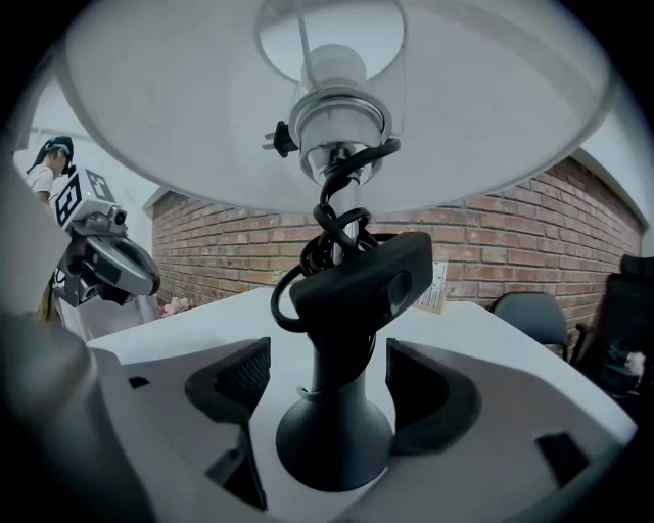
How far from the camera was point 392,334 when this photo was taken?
0.866 feet

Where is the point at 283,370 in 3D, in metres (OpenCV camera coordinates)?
(-0.057, 0.144, 0.178)

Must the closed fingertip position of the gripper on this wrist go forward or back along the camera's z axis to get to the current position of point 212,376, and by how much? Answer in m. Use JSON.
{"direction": "back", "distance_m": 0.062}

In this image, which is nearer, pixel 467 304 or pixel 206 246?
pixel 467 304

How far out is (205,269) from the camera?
770 mm

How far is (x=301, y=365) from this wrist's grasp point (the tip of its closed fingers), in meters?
0.126

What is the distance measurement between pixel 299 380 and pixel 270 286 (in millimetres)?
508

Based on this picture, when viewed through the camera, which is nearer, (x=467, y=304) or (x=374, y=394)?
(x=374, y=394)

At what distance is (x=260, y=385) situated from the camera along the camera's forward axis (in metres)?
0.070

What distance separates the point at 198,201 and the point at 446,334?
1283 millimetres

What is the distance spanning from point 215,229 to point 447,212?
104.1 centimetres

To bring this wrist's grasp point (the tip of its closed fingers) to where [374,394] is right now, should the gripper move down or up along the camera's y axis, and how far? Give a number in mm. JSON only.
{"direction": "down", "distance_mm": 93}

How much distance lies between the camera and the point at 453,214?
404 mm

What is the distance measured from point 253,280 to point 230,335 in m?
0.430

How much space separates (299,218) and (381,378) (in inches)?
21.23

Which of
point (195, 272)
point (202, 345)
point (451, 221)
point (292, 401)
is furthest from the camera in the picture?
point (195, 272)

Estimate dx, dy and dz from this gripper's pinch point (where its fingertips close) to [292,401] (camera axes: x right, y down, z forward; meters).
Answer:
(-0.029, 0.095, 0.022)

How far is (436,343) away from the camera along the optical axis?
8.54 inches

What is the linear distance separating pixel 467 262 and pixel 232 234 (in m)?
0.969

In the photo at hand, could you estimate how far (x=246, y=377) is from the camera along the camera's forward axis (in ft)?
0.202

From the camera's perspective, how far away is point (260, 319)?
0.330 m

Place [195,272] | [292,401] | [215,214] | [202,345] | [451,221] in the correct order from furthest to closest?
[195,272] → [215,214] → [451,221] → [202,345] → [292,401]

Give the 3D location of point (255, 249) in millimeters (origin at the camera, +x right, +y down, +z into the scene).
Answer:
(-306, -57, 637)

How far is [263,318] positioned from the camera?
339 mm

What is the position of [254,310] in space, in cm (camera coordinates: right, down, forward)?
(-19.1, 12.7, 38.4)

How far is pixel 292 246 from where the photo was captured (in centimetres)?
58.1

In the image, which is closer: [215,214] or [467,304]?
[467,304]
